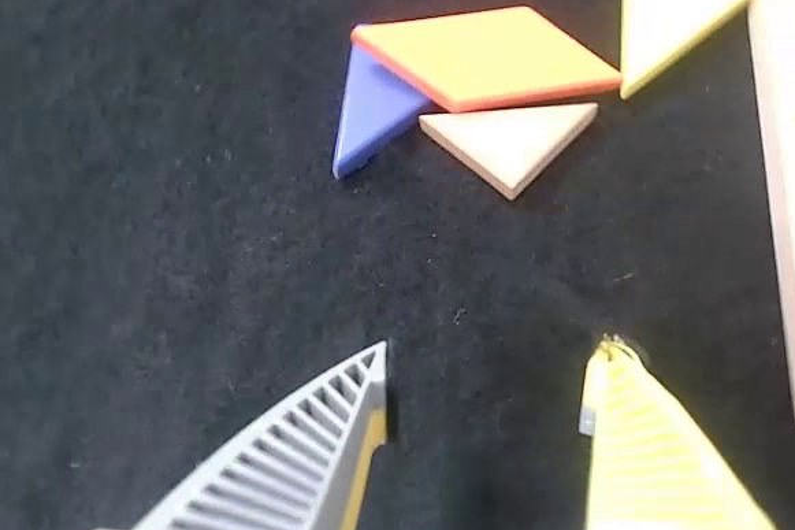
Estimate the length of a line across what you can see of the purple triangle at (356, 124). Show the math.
True size ≈ 2.8 cm
Opposite edges: (334, 154), (394, 74)
Size in pixels = √((394 - 334)² + (154 - 74)²) = 100 px
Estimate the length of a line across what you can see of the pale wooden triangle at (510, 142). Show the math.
True size ≈ 2.4 cm
Opposite edges: (508, 110), (515, 197)
Size in pixels = √((515 - 508)² + (197 - 110)²) = 87 px
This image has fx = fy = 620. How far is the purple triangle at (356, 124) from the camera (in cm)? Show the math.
Depth = focal length · true size / size in pixels = 620 · 2.8 / 100 = 17.4 cm
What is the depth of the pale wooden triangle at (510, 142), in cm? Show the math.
Depth = focal length · true size / size in pixels = 620 · 2.4 / 87 = 17.1 cm
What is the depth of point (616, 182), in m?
0.17
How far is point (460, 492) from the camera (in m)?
0.15
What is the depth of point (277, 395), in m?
0.16
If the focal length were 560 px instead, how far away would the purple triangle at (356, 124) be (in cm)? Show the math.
Depth = focal length · true size / size in pixels = 560 · 2.8 / 100 = 15.7 cm
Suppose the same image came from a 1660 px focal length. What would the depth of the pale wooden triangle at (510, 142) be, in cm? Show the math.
Depth = focal length · true size / size in pixels = 1660 · 2.4 / 87 = 45.8 cm
